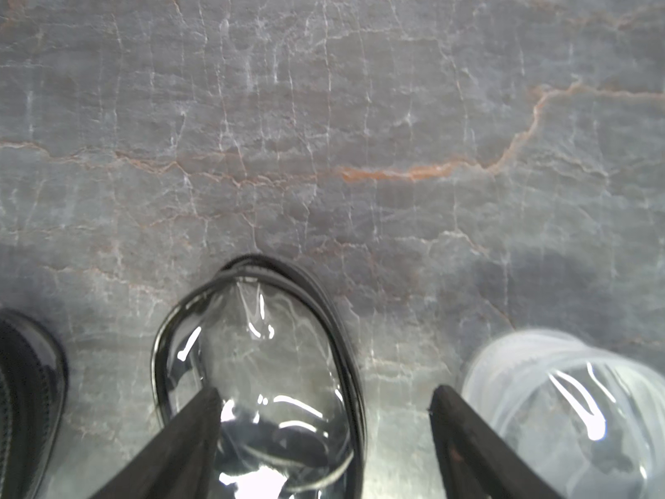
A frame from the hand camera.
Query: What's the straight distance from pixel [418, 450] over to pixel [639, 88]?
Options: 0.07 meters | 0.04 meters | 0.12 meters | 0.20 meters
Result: 0.20 meters
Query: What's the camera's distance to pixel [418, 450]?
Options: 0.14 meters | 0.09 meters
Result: 0.14 meters
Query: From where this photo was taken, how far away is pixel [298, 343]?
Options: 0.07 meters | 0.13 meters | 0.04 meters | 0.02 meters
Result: 0.13 meters
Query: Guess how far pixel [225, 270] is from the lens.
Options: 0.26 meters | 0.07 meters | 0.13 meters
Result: 0.13 meters
